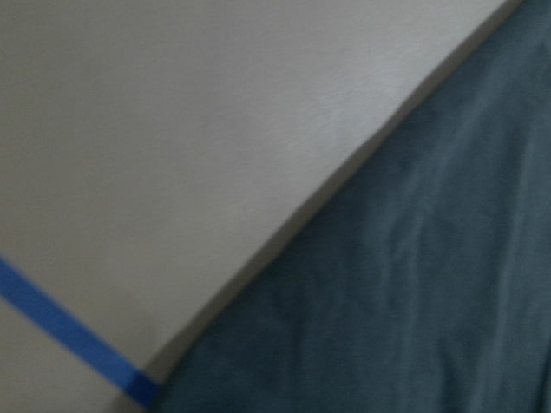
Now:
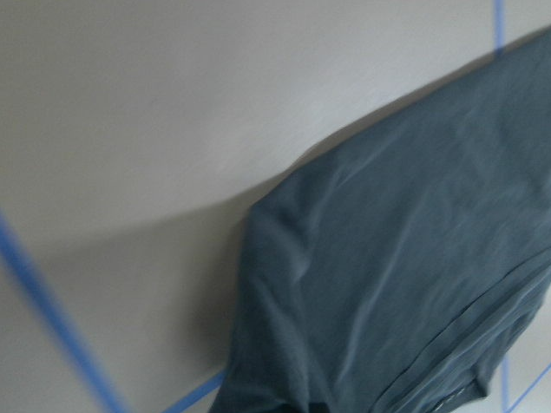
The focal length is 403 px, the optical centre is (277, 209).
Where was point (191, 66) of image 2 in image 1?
[233, 84]
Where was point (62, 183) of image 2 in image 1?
[118, 275]
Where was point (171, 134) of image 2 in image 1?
[230, 176]
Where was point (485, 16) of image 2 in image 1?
out of view
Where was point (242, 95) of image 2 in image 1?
[299, 103]
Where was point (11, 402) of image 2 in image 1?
out of view
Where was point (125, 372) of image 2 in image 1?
out of view
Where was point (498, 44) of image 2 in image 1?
out of view
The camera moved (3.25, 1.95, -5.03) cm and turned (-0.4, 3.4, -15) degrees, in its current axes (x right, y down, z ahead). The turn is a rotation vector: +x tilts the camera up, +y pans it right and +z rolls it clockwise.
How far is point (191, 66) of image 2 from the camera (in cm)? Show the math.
In image 1: (233, 84)
Lens distortion: small
With the camera's turn undone = (233, 84) rotated by (0.4, -3.4, 15) degrees = (243, 70)
Shift in x = 243 - 191 = 52 px
Pixels from centre = 243 - 277 = -34 px
Depth = (focal length · move right - pixels from centre · move ahead) / shift = (403 · 3.25 - (-34) · (-5.03)) / 52 = (1309.75 - 171.02) / 52 = 1138.73 / 52 = 21.9 cm
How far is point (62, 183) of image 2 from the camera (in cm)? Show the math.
In image 1: (118, 275)
Lens distortion: small
With the camera's turn undone = (118, 275) rotated by (0.4, -3.4, 15) degrees = (78, 226)
Shift in y = 226 - 183 = 43 px
Pixels from centre = 226 - 209 = 17 px
Depth = (focal length · move down - pixels from centre · move ahead) / shift = (403 · 1.95 - 17 · (-5.03)) / 43 = (785.85 - (-85.51)) / 43 = 871.36 / 43 = 20.3 cm
